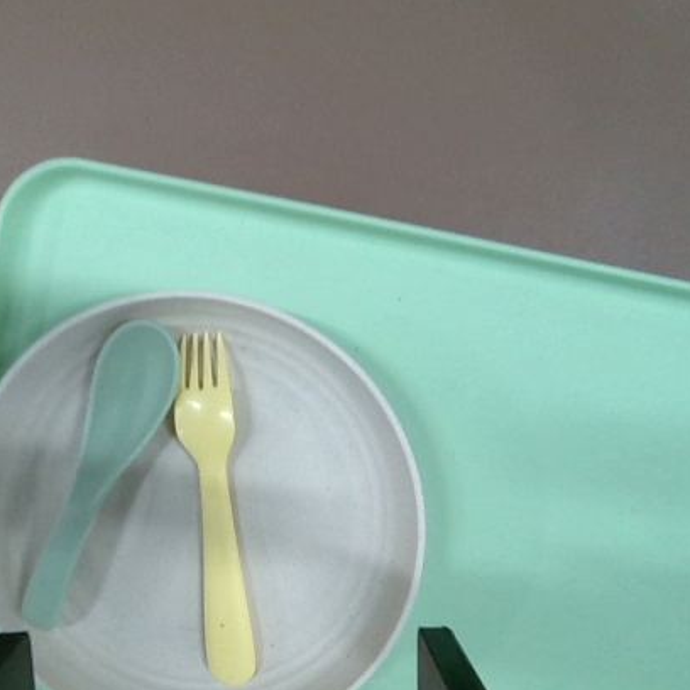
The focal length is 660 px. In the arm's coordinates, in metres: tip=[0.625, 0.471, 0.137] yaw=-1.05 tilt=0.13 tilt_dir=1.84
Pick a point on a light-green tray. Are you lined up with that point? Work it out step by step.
Light-green tray: pixel (606, 418)
Where the gripper would land: (280, 509)
Error right in the image ≈ 0.142 m
Error up in the image ≈ 0.041 m
Image right, in the arm's axes = (cos(yaw), sin(yaw)) = (cos(-1.05), sin(-1.05)) = (0.498, -0.867)
Image up, in the arm's axes = (-sin(yaw), cos(yaw)) = (0.867, 0.498)
Move = error right × image right + error up × image up = 0.142 × (0.498, -0.867) + 0.041 × (0.867, 0.498) = (0.106, -0.103) m
Target = tip + move = (0.625, 0.471) + (0.106, -0.103) = (0.731, 0.368) m
Distance to move = √(0.106² + (-0.103)²) = 0.148 m
Lined up (within 0.02 m)? 0.148 ≥ 0.02, so no
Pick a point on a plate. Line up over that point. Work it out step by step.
Plate: pixel (327, 498)
Where the gripper would land: (280, 509)
Error right in the image ≈ 0.021 m
Error up in the image ≈ 0.005 m
Image right, in the arm's axes = (cos(yaw), sin(yaw)) = (cos(-1.05), sin(-1.05)) = (0.498, -0.867)
Image up, in the arm's axes = (-sin(yaw), cos(yaw)) = (0.867, 0.498)
Move = error right × image right + error up × image up = 0.021 × (0.498, -0.867) + 0.005 × (0.867, 0.498) = (0.015, -0.016) m
Target = tip + move = (0.625, 0.471) + (0.015, -0.016) = (0.640, 0.455) m
Distance to move = √(0.015² + (-0.016)²) = 0.022 m
Already lined up (within 0.02 m)? 0.022 ≥ 0.02, so no
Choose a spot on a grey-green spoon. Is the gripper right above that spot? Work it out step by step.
Grey-green spoon: pixel (136, 376)
Where the gripper would land: (280, 509)
Error right in the image ≈ -0.060 m
Error up in the image ≈ 0.062 m
Image right, in the arm's axes = (cos(yaw), sin(yaw)) = (cos(-1.05), sin(-1.05)) = (0.498, -0.867)
Image up, in the arm's axes = (-sin(yaw), cos(yaw)) = (0.867, 0.498)
Move = error right × image right + error up × image up = -0.060 × (0.498, -0.867) + 0.062 × (0.867, 0.498) = (0.024, 0.083) m
Target = tip + move = (0.625, 0.471) + (0.024, 0.083) = (0.649, 0.554) m
Distance to move = √(0.024² + 0.083²) = 0.086 m
Lined up (within 0.02 m)? 0.086 ≥ 0.02, so no
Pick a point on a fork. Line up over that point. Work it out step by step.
Fork: pixel (203, 405)
Where the gripper would land: (280, 509)
Error right in the image ≈ -0.031 m
Error up in the image ≈ 0.049 m
Image right, in the arm's axes = (cos(yaw), sin(yaw)) = (cos(-1.05), sin(-1.05)) = (0.498, -0.867)
Image up, in the arm's axes = (-sin(yaw), cos(yaw)) = (0.867, 0.498)
Move = error right × image right + error up × image up = -0.031 × (0.498, -0.867) + 0.049 × (0.867, 0.498) = (0.027, 0.051) m
Target = tip + move = (0.625, 0.471) + (0.027, 0.051) = (0.652, 0.522) m
Distance to move = √(0.027² + 0.051²) = 0.058 m
Already lined up (within 0.02 m)? 0.058 ≥ 0.02, so no
